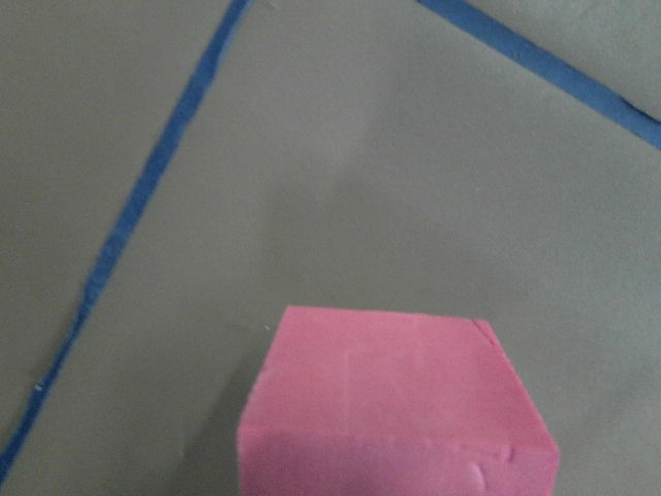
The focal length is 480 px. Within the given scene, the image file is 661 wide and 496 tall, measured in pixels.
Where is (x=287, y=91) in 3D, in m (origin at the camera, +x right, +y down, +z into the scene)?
(-0.020, -0.069, 0.213)

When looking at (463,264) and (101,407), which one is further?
(101,407)

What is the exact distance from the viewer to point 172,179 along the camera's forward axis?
22.2 cm

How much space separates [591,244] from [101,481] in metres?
0.262

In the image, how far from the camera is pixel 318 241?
21.9cm

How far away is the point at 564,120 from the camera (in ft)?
0.668

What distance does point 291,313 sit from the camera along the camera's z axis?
0.145 metres

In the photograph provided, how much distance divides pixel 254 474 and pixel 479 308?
144mm

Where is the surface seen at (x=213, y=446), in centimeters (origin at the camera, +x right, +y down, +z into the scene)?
(-5.8, 9.9, 23.5)

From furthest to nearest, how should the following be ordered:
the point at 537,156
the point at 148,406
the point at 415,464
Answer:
the point at 148,406 > the point at 537,156 > the point at 415,464

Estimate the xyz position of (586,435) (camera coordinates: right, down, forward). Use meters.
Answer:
(0.116, 0.086, 0.217)

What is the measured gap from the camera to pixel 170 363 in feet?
0.761

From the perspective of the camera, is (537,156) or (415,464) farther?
(537,156)

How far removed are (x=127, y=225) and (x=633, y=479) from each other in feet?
0.863

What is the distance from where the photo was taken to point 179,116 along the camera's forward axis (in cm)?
21.9

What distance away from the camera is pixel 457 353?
13.0cm

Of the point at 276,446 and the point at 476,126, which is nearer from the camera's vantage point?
the point at 276,446

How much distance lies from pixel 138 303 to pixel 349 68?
0.147 meters

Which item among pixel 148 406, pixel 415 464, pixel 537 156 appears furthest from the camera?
pixel 148 406

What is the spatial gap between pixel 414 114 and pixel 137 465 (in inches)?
8.54

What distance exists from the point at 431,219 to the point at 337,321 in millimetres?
90

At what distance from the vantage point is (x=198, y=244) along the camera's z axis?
0.736 ft

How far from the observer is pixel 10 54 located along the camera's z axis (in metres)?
0.223
